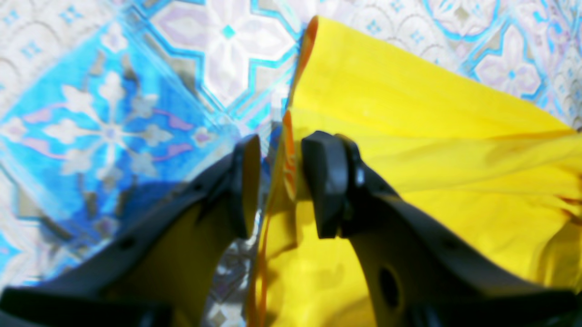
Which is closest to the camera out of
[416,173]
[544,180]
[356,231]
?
[356,231]

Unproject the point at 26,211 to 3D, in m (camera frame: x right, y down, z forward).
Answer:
(-0.141, 0.024, 0.126)

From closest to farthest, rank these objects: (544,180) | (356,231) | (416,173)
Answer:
(356,231) → (416,173) → (544,180)

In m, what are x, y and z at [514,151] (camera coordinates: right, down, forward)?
(0.188, -0.012, 0.211)

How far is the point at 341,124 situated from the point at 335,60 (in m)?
0.040

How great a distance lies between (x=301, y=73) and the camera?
0.519 feet

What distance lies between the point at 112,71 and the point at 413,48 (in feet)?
0.674

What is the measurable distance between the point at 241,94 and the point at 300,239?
10.1 centimetres

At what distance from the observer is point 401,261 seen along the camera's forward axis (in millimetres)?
70

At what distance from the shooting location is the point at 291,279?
0.521 feet

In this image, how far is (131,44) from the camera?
0.139m

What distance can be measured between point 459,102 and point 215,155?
192 mm

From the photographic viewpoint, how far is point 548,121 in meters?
0.229

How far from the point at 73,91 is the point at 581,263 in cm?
45.8

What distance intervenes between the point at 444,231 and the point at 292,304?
12.5 centimetres

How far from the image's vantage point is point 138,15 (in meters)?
0.140

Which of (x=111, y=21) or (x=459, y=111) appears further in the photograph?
(x=459, y=111)

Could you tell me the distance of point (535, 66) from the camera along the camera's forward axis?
0.230 metres

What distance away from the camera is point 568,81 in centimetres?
24.5

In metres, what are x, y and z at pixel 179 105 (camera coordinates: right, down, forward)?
(-0.069, -0.036, 0.147)

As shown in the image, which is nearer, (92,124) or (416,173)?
(92,124)

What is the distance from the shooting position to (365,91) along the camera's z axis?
0.164 metres
